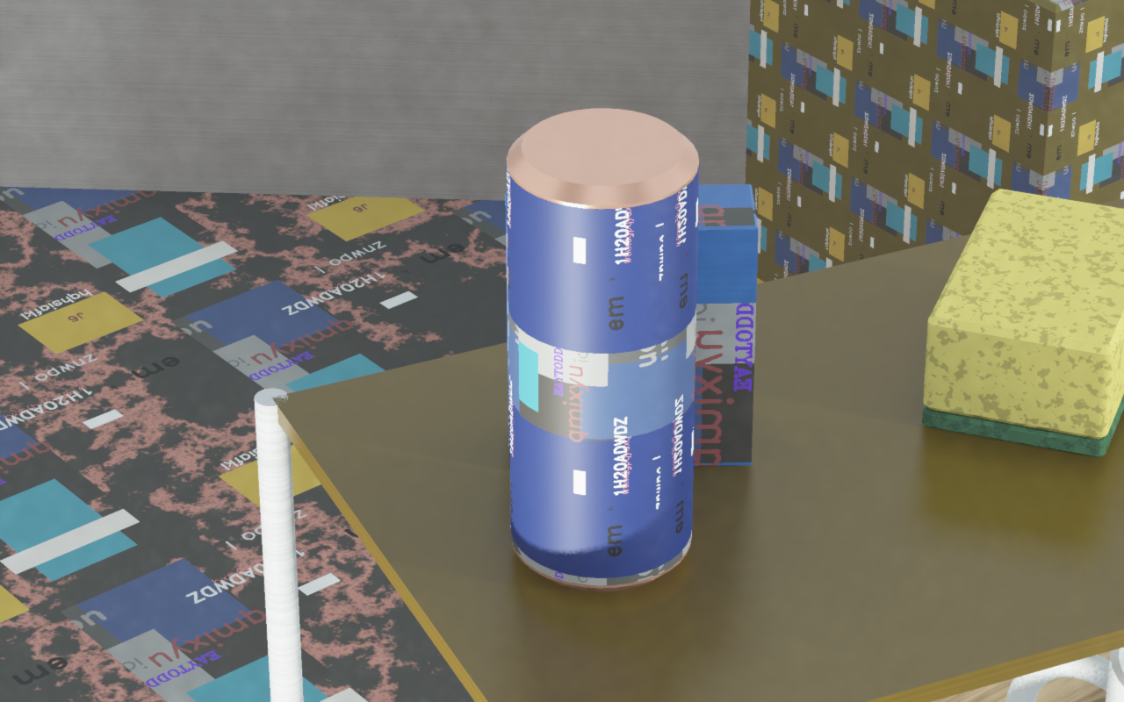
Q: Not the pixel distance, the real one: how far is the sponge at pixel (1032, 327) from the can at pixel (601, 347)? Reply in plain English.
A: The segment joining the sponge at pixel (1032, 327) and the can at pixel (601, 347) has a length of 0.163 metres.
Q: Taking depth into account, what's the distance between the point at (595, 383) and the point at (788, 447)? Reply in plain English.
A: In the real scene, the point at (595, 383) and the point at (788, 447) are separated by 0.124 metres, point to point.
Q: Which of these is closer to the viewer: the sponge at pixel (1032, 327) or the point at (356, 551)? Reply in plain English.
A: Out of the sponge at pixel (1032, 327) and the point at (356, 551), closest to the camera is the sponge at pixel (1032, 327).
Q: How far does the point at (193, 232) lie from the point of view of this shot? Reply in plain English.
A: Measured from the camera, the point at (193, 232) is 3.961 metres away.
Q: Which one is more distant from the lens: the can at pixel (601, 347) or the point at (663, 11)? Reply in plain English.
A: Of the can at pixel (601, 347) and the point at (663, 11), the one sitting further away is the point at (663, 11).
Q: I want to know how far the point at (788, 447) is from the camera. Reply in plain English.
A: The distance from the camera to the point at (788, 447) comes out to 1.117 metres.
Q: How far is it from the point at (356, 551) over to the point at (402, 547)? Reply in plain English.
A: The distance separating the point at (356, 551) and the point at (402, 547) is roughly 2.378 metres.
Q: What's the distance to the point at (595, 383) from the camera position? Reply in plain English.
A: Looking through the camera, the point at (595, 383) is about 1.010 metres away.
